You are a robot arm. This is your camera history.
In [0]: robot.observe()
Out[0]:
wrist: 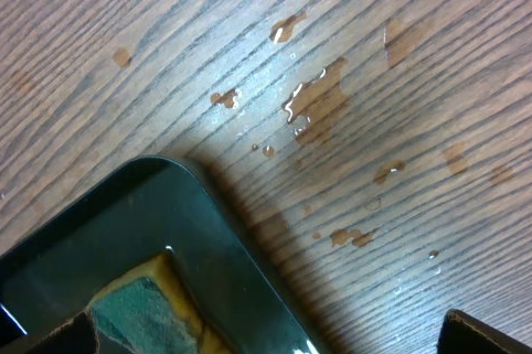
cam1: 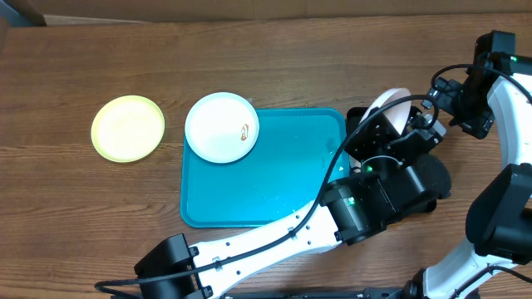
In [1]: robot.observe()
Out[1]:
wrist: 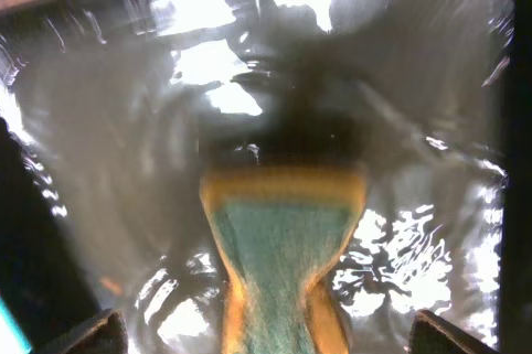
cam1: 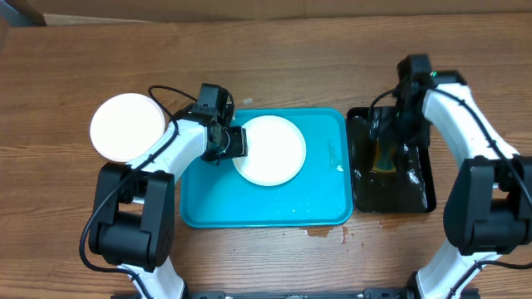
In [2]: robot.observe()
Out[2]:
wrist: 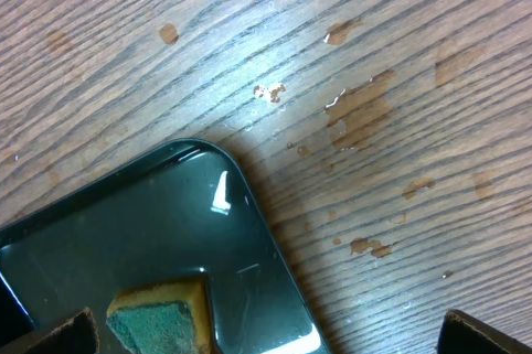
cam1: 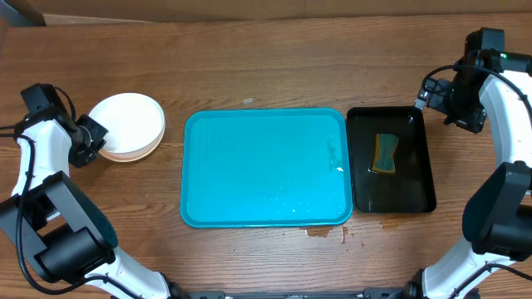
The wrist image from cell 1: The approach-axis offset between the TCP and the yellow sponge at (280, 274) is 3.1 cm.
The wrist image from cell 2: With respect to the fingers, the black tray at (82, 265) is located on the left.
